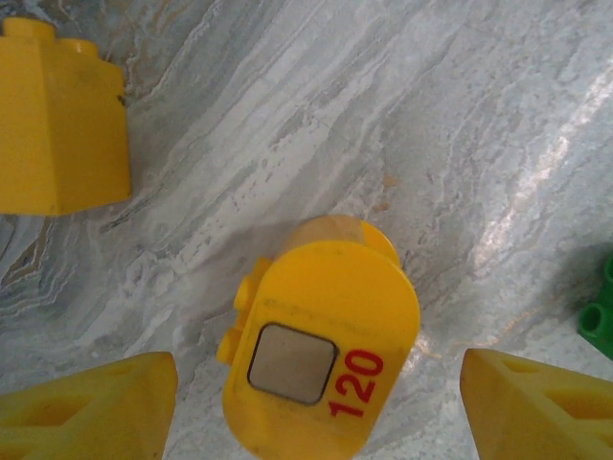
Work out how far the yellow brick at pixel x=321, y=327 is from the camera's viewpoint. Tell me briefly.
8.6 cm from the camera.
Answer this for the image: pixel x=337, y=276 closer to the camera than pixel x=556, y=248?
yes
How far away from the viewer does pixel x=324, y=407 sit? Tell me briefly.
Roughly 9.1 cm.
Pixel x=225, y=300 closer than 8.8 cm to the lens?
no
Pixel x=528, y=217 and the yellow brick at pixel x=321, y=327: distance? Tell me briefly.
Somewhere around 6.9 cm.
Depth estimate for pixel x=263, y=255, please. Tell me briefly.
Roughly 11.7 cm.
